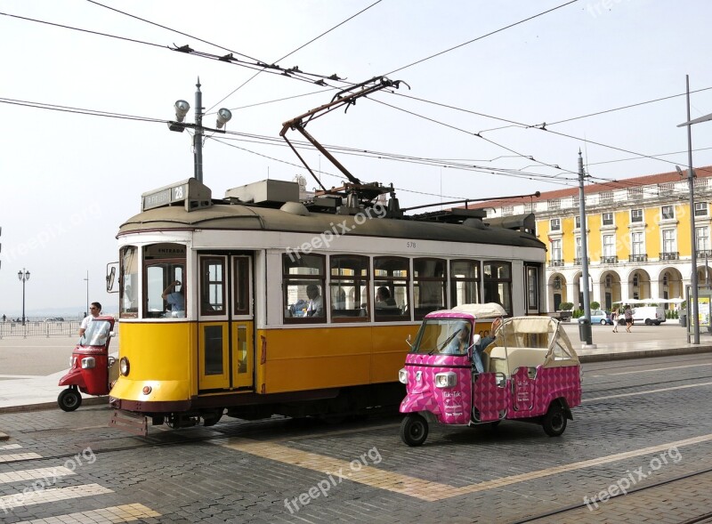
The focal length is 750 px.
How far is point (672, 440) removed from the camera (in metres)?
10.1

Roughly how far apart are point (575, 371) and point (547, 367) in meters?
0.70

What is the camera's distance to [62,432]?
1156cm

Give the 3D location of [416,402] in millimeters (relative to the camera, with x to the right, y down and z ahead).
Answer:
(797, 1865, 9914)

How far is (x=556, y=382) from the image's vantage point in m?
10.8

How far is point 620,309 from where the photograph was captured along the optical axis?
74688 millimetres

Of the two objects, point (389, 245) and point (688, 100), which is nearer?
point (389, 245)

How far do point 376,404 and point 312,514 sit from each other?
5.71 metres

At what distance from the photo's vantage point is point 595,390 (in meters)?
16.4

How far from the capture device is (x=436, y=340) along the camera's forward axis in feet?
34.0

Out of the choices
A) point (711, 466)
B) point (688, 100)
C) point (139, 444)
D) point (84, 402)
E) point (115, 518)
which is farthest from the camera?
point (688, 100)

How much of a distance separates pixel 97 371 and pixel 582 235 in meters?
20.7

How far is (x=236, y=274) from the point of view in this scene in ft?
35.6

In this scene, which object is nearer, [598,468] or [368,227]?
[598,468]

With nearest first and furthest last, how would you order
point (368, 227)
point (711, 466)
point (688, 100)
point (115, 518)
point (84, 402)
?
1. point (115, 518)
2. point (711, 466)
3. point (368, 227)
4. point (84, 402)
5. point (688, 100)

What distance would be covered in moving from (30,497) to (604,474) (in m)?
6.01

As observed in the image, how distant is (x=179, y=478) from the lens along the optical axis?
820 centimetres

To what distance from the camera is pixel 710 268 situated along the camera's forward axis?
73938 millimetres

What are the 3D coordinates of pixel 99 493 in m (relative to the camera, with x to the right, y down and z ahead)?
(-2.61, 2.35, 7.59)

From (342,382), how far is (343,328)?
2.71 feet

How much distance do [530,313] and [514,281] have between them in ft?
2.98

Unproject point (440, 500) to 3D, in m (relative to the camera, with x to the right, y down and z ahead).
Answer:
(0.80, 2.28, 7.14)

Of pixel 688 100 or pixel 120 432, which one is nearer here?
pixel 120 432
